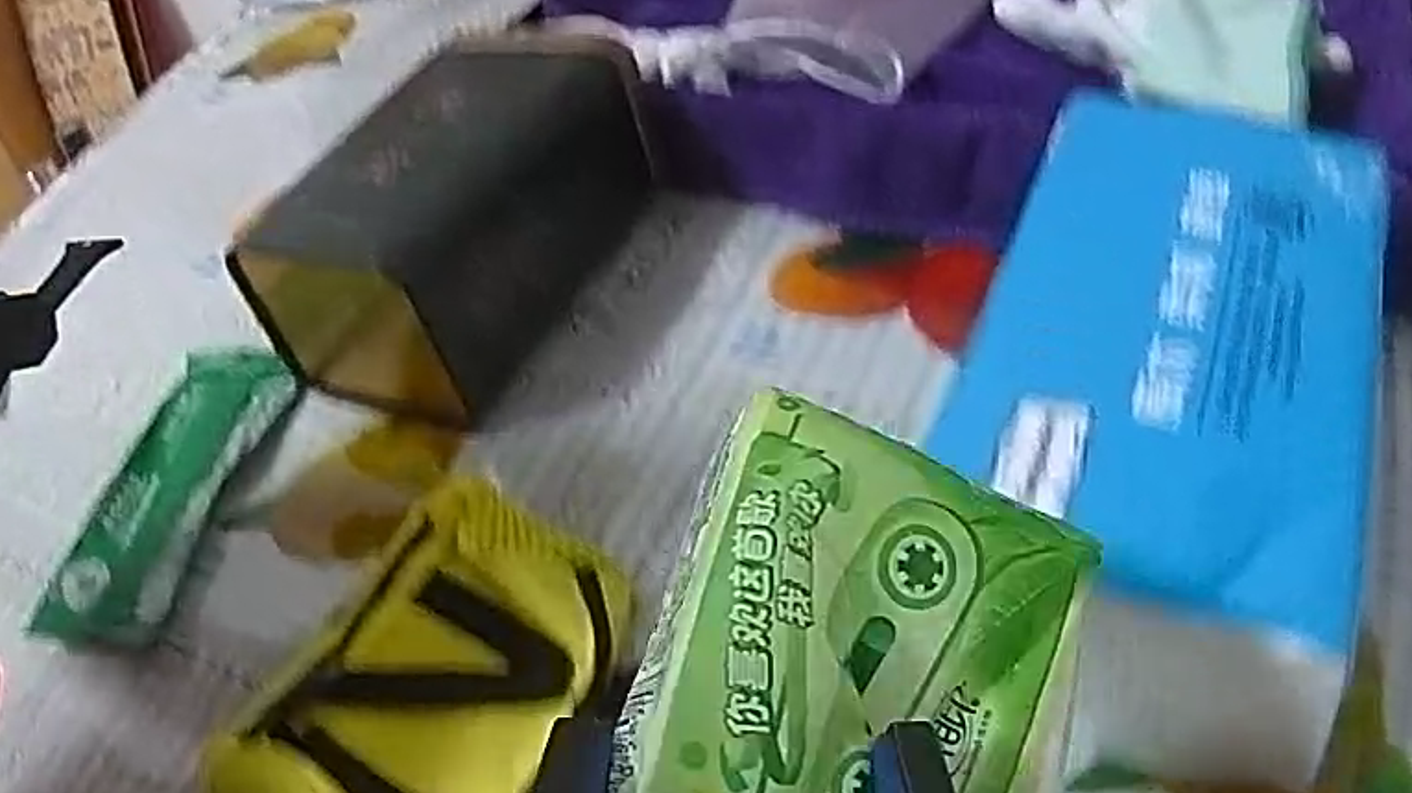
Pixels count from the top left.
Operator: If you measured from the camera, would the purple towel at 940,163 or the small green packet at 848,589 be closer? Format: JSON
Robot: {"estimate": "small green packet"}
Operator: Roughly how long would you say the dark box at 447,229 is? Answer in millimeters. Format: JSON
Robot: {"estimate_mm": 141}
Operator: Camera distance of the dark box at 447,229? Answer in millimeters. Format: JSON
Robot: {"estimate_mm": 293}
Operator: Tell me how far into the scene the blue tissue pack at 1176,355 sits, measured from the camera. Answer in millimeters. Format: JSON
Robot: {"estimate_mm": 210}
